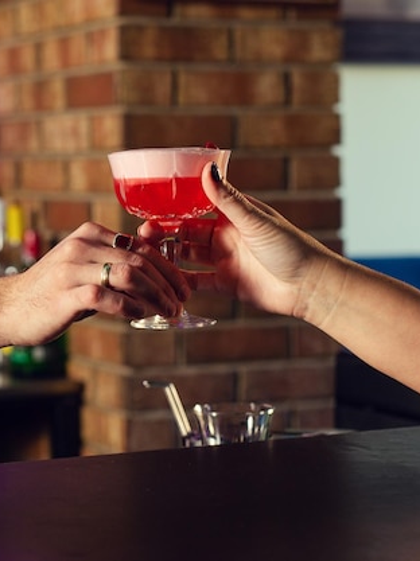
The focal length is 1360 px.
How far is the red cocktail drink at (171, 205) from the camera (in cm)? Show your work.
Edge pixels: (167, 147), (167, 330)
Physical size ≈ 21.3 cm
Apparent size = 330 - 147 = 183 px
Depth = focal length · physical size / apparent size = 1360 · 21.3 / 183 = 158.3 cm
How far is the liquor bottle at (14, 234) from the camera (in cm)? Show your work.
Edge pixels: (16, 203), (11, 274)
Physical size ≈ 16.9 cm
Apparent size = √((16 - 11)² + (274 - 203)²) = 71 px
Depth = focal length · physical size / apparent size = 1360 · 16.9 / 71 = 323.7 cm
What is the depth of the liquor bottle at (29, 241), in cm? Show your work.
Edge pixels: (32, 211), (27, 269)
Physical size ≈ 13.3 cm
Apparent size = √((32 - 27)² + (269 - 211)²) = 58 px
Depth = focal length · physical size / apparent size = 1360 · 13.3 / 58 = 311.9 cm
